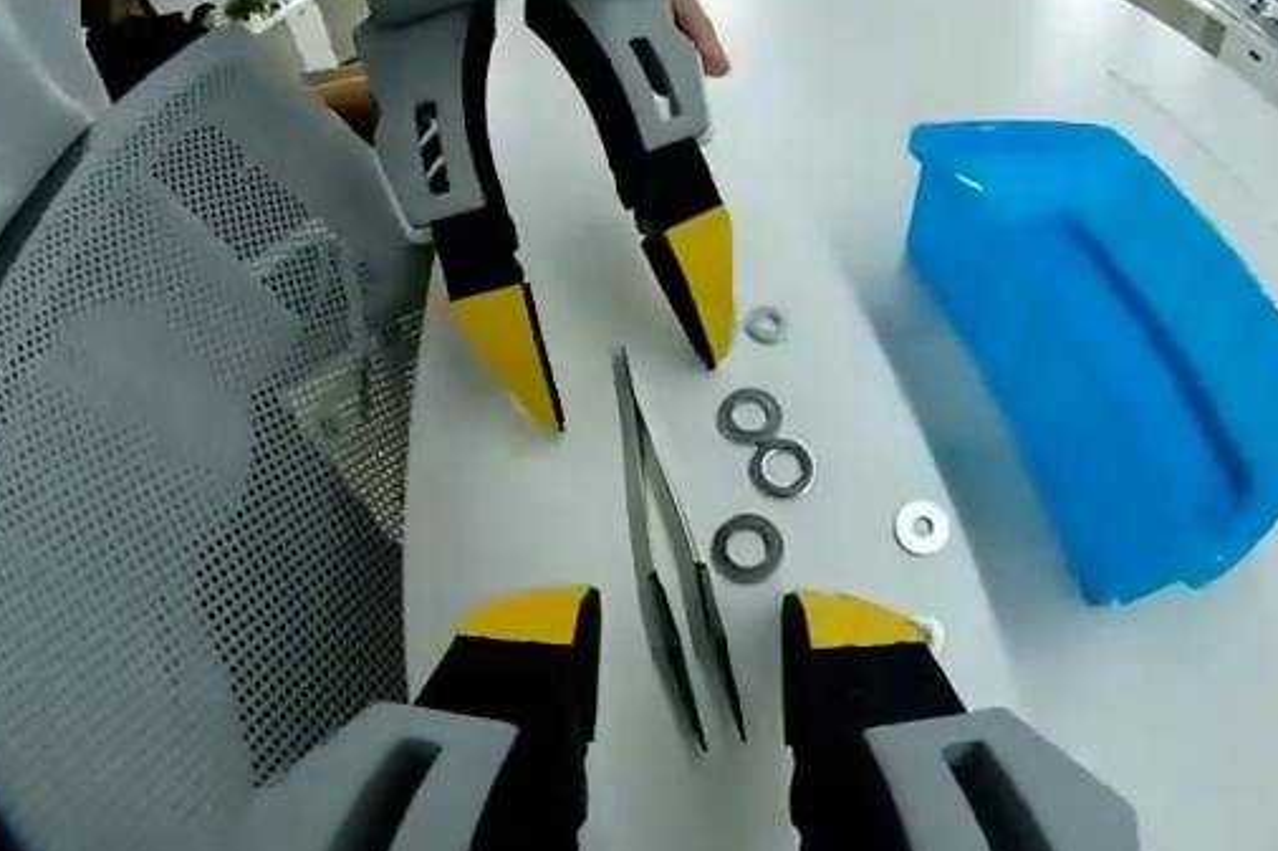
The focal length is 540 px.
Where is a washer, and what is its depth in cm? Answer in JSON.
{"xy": [746, 523], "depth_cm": 14.0}
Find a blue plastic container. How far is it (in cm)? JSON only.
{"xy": [1049, 200], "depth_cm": 19.6}
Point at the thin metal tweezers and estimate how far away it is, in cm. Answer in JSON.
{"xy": [645, 465], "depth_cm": 15.5}
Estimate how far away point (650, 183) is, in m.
0.142
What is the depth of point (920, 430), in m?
0.155
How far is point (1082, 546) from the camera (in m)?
0.116
